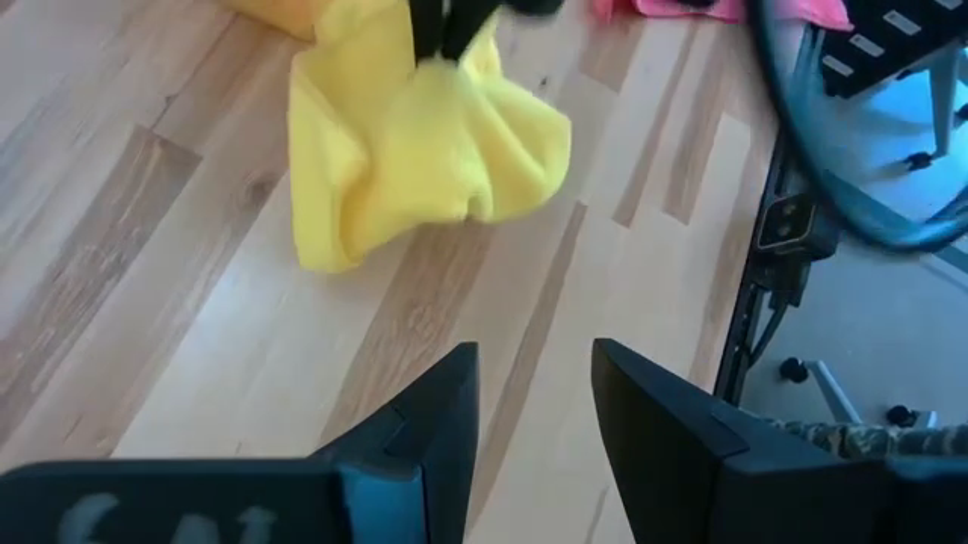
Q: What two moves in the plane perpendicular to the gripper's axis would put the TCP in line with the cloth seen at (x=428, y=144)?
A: left 3.6 centimetres; up 3.8 centimetres
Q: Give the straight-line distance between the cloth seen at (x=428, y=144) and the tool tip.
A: 12.8 centimetres
